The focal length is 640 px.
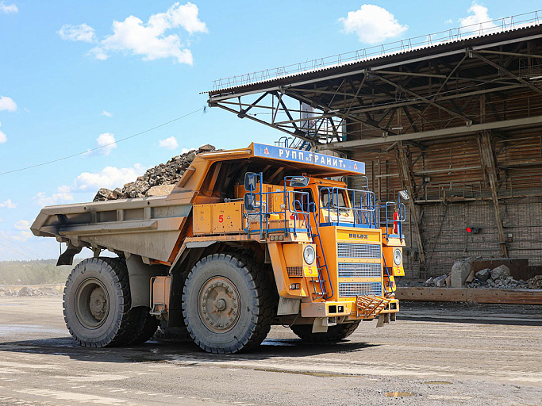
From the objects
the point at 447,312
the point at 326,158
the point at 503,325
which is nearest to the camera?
the point at 326,158

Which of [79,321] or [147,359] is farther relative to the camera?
[79,321]

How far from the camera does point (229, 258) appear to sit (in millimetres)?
10515

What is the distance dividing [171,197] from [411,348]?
4976mm

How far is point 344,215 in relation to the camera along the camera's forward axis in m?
11.9

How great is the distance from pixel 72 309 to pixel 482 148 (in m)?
21.2

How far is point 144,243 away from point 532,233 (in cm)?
2131

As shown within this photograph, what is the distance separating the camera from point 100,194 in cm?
1741

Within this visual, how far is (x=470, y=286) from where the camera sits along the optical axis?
2547 centimetres

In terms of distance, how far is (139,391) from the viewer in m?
7.20

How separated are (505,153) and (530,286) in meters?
7.19

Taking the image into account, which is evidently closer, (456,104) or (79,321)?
(79,321)

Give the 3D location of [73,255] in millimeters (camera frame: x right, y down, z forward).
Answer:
(-4316, 1153, 13969)

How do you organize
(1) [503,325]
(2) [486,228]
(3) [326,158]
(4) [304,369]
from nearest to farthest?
(4) [304,369] < (3) [326,158] < (1) [503,325] < (2) [486,228]

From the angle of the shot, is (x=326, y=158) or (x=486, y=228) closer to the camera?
(x=326, y=158)

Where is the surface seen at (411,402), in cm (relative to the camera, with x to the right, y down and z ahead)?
(140, 199, 629)

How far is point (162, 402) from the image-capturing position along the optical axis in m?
6.61

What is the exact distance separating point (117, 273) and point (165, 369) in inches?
152

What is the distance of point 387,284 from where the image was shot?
1161 centimetres

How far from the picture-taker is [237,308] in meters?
10.4

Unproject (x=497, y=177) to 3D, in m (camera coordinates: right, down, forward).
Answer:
(10.24, -1.17, 28.57)

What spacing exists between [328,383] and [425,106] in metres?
24.9

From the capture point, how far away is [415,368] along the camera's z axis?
8.49 meters
